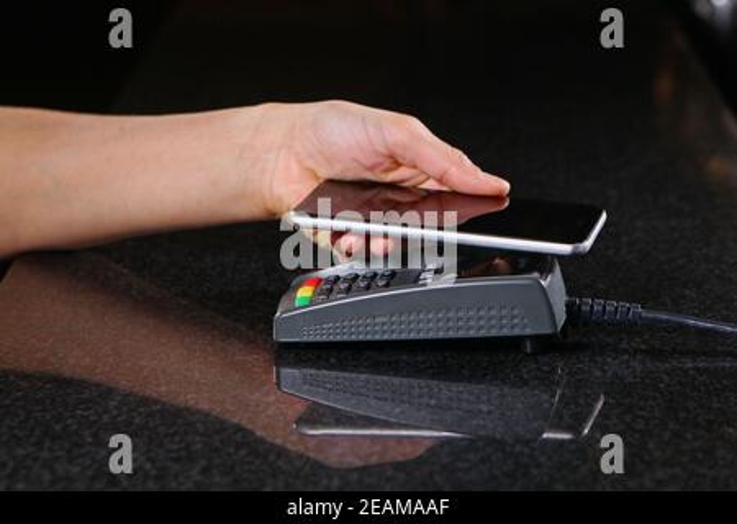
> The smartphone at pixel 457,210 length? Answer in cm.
14.2
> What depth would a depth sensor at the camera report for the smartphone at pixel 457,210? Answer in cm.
88.5
